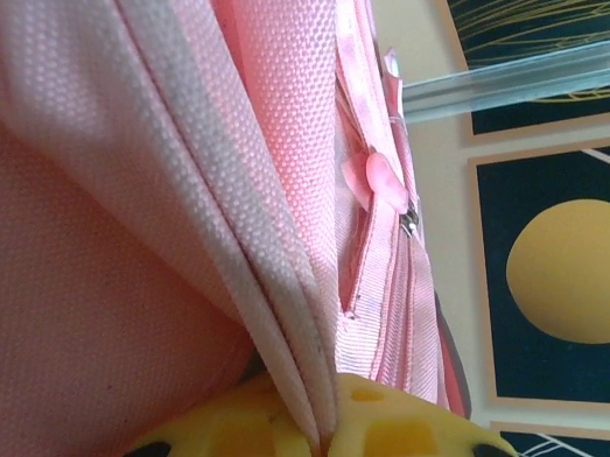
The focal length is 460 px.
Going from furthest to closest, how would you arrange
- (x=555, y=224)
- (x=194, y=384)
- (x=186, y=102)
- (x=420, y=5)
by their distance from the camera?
(x=555, y=224) → (x=420, y=5) → (x=194, y=384) → (x=186, y=102)

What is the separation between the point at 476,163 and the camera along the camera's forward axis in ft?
2.075

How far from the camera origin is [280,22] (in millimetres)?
72

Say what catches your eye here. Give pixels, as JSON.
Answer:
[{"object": "small pink puller", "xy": [383, 181]}]

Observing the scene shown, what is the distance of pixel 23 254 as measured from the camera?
70mm

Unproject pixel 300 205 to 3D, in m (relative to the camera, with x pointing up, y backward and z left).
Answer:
(0.004, -0.081, 0.001)

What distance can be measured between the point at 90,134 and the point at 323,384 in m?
0.049

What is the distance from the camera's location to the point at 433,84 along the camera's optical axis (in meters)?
0.634

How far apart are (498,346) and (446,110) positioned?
328 millimetres

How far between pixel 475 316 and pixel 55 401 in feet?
1.993

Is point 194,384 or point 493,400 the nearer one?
point 194,384

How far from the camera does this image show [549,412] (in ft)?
1.853

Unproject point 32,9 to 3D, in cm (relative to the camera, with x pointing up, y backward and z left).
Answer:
(2.6, -5.5, 3.3)

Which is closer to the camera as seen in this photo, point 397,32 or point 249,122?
point 249,122

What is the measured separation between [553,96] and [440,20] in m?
0.211

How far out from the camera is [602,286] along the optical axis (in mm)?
555

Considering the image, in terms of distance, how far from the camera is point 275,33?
0.073 m

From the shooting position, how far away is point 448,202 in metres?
0.643
